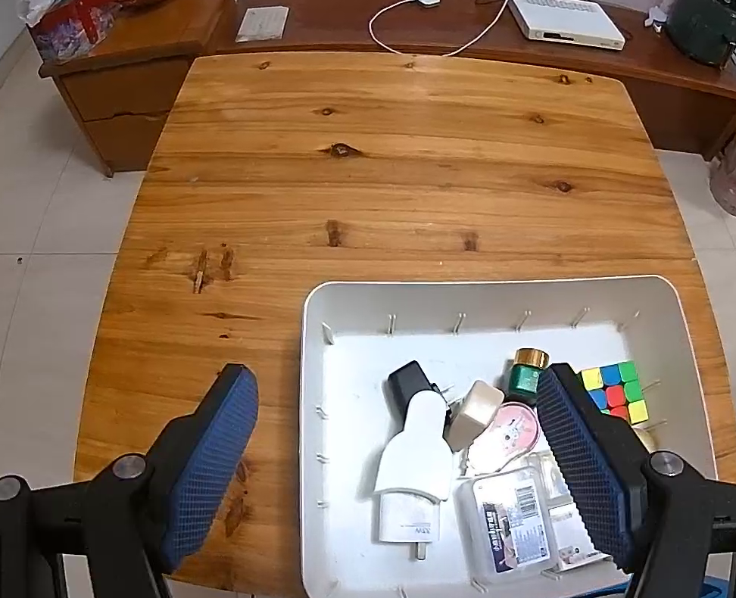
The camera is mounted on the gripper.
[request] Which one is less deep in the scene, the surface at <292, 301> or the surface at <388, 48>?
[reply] The surface at <292, 301>
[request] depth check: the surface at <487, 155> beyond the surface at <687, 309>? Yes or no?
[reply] Yes
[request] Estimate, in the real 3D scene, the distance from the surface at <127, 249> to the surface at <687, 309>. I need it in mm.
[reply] Around 594 millimetres
